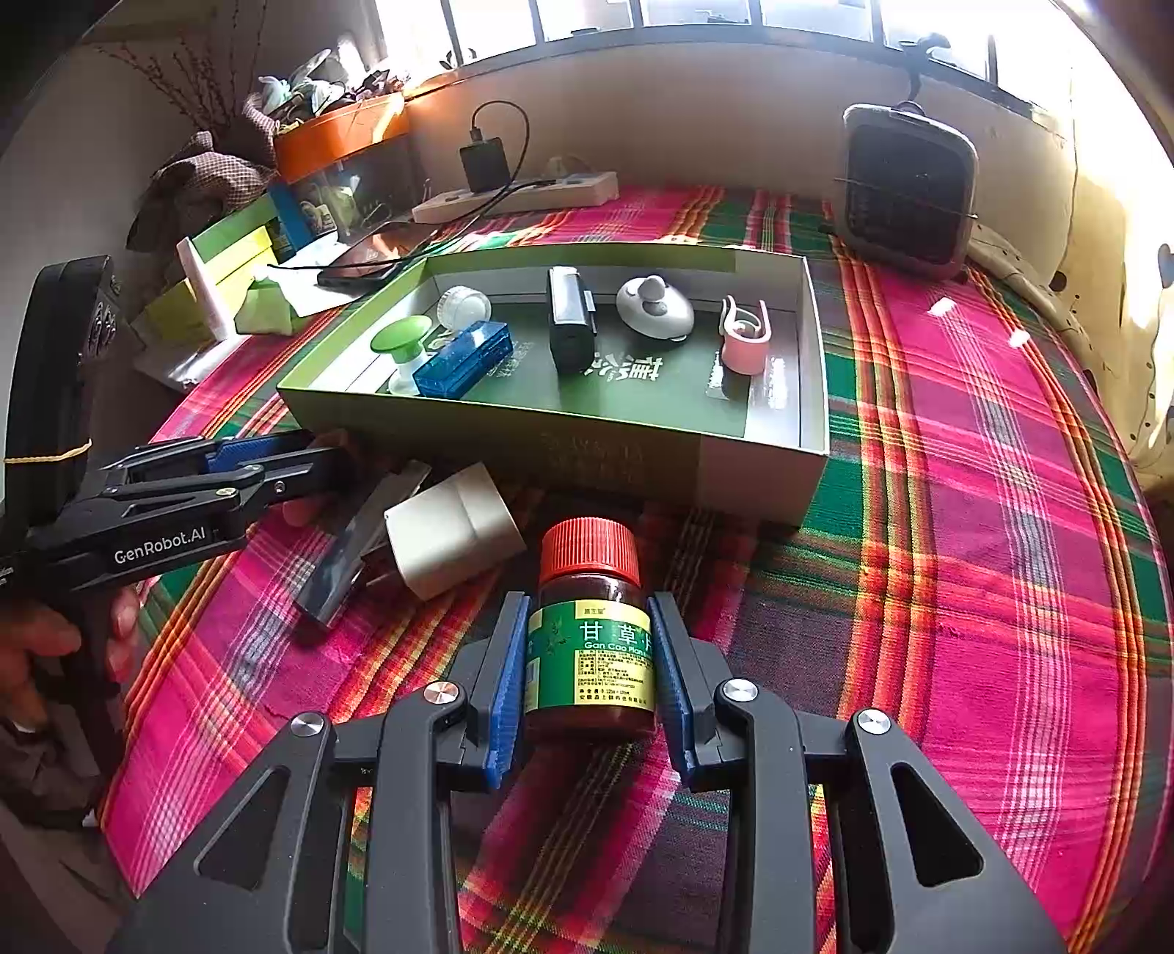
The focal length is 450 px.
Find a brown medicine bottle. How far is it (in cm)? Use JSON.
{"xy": [591, 646], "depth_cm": 9.5}
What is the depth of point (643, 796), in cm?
9.6
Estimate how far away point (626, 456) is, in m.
0.140
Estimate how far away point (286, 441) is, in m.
0.184
